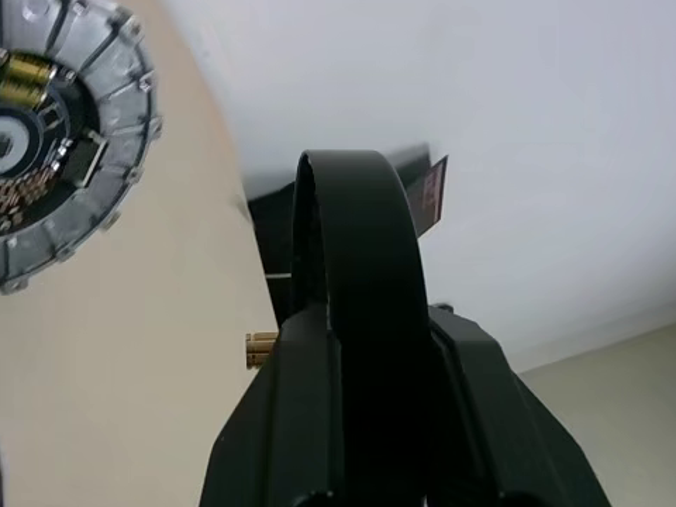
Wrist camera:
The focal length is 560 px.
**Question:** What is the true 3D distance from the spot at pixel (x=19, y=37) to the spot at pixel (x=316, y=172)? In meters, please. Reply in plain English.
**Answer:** A straight line from the spot at pixel (x=19, y=37) to the spot at pixel (x=316, y=172) would be 0.08 metres long.

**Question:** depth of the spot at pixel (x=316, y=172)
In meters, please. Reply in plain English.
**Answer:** From the viewpoint of this photo, the spot at pixel (x=316, y=172) is 0.10 metres away.

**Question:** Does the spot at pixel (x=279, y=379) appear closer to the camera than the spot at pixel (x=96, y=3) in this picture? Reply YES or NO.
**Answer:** YES

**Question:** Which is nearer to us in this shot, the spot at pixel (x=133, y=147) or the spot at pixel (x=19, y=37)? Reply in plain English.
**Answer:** Of the spot at pixel (x=133, y=147) and the spot at pixel (x=19, y=37), the camera is closer to the spot at pixel (x=19, y=37).

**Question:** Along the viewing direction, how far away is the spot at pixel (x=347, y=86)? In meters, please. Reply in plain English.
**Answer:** The range from the camera to the spot at pixel (x=347, y=86) is 0.85 metres.

